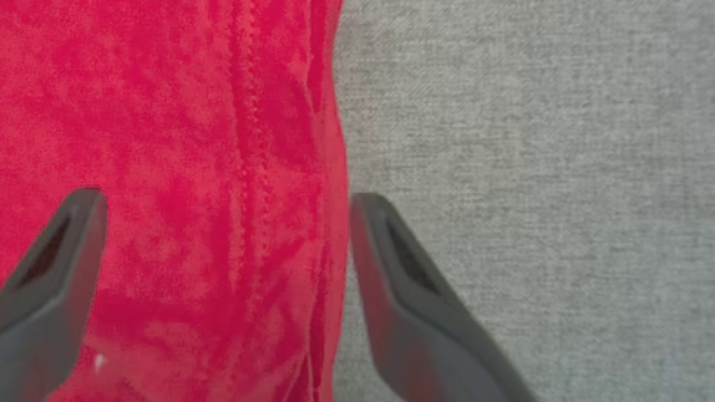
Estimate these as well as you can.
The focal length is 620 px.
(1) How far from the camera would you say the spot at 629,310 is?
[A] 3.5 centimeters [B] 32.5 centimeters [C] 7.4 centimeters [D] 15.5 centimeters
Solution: [D]
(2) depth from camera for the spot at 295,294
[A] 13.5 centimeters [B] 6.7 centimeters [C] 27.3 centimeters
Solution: [A]
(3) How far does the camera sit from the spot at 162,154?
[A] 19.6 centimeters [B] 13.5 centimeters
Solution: [B]
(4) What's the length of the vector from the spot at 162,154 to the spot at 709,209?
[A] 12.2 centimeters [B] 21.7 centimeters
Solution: [A]
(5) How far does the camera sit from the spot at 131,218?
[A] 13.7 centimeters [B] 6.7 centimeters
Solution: [A]
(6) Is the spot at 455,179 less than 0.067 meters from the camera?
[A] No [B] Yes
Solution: [A]
